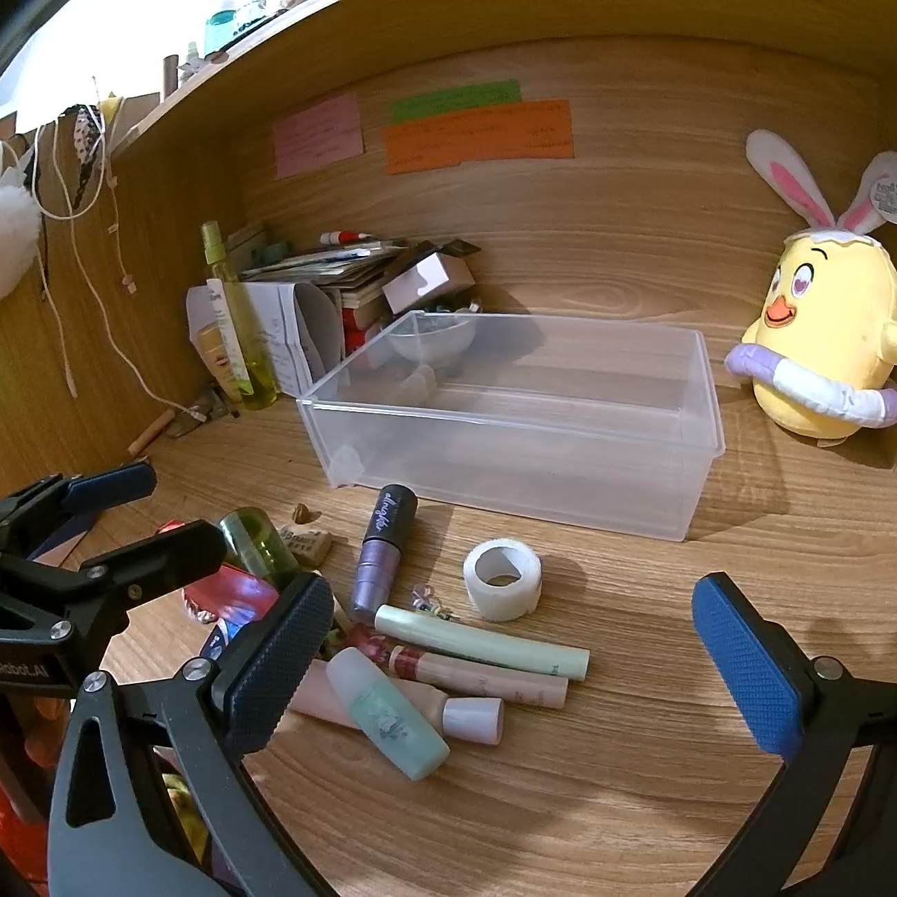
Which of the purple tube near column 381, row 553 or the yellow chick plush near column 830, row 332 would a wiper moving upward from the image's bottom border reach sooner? the purple tube
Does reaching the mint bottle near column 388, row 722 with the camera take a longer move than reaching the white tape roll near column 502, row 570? no
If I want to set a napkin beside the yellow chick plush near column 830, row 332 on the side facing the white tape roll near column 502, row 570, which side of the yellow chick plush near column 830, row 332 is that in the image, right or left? left
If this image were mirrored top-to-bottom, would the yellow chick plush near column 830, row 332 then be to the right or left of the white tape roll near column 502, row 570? right
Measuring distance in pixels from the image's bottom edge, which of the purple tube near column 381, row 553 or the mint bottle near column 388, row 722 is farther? the purple tube
